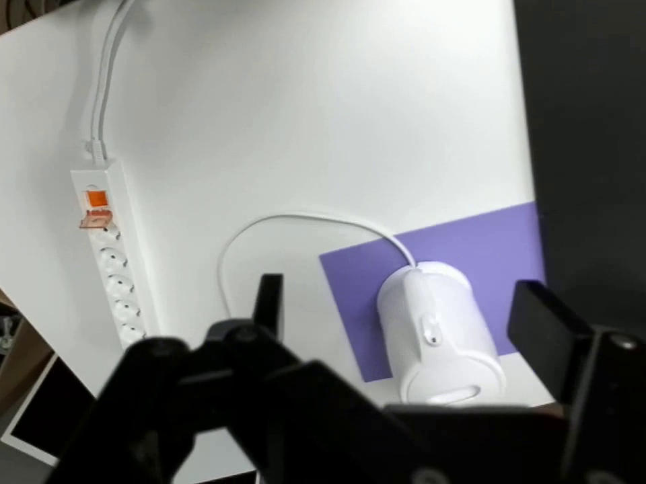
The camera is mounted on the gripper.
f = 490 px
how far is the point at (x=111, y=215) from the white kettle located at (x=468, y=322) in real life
0.467 m
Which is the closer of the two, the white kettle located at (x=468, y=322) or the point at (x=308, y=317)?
the white kettle located at (x=468, y=322)
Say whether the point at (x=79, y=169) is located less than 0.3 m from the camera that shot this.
nope
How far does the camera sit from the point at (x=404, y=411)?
0.096 m
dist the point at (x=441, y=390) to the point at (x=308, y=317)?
0.263 m
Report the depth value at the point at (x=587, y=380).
0.098 m
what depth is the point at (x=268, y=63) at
0.567 m
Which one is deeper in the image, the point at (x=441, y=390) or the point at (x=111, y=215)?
the point at (x=111, y=215)
